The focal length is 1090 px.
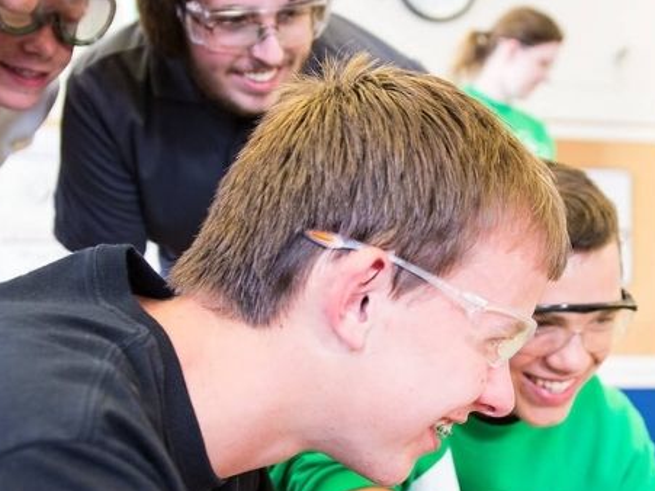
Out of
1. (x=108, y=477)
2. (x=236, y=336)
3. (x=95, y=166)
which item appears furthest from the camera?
(x=95, y=166)

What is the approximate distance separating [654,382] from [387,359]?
4565mm

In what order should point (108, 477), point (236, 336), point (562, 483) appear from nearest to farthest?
point (108, 477) < point (236, 336) < point (562, 483)

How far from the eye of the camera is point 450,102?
0.90 metres

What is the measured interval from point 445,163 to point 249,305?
0.61 feet

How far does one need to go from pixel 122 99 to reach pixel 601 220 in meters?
0.81

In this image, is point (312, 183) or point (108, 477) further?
point (312, 183)

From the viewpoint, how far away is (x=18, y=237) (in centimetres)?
481

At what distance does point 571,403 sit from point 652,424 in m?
3.88

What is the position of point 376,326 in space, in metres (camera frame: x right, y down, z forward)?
(0.04, 0.06, 0.82)

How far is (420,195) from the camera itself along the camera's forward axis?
2.75ft

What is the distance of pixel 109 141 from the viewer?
6.00 feet

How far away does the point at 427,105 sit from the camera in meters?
0.89

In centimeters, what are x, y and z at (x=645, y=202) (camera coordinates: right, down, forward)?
(155, -21, 518)

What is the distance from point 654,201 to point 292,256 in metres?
4.66

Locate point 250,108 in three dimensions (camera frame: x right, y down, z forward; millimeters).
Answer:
(-116, -213, 1733)

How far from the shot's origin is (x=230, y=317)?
0.84m

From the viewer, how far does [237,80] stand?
170 centimetres

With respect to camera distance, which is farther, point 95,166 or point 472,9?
point 472,9

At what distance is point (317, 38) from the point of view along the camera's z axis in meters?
1.82

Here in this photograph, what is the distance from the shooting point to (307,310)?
816 millimetres

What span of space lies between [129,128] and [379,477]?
107 cm
